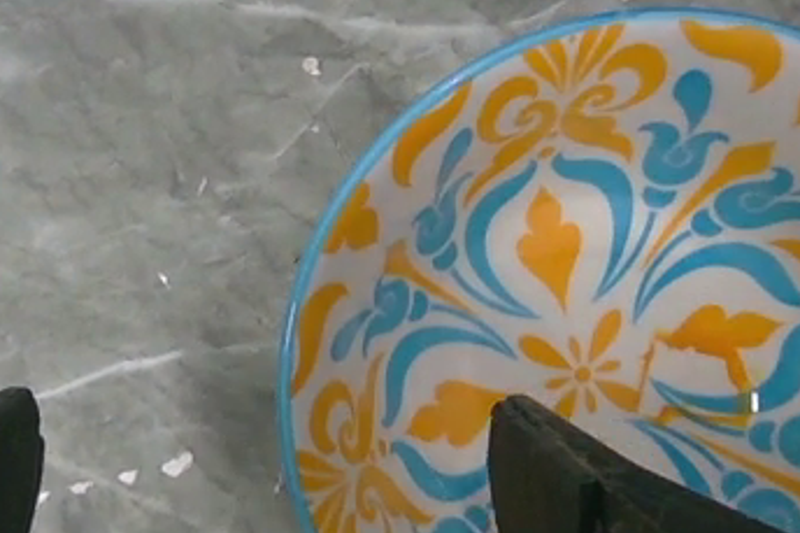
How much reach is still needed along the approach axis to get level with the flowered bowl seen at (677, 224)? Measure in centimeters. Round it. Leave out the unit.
4
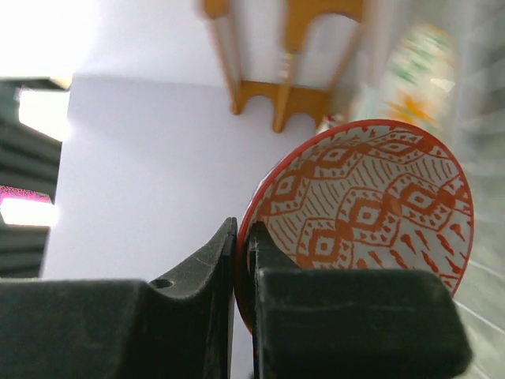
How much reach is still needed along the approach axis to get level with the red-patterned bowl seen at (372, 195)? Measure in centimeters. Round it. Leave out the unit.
4
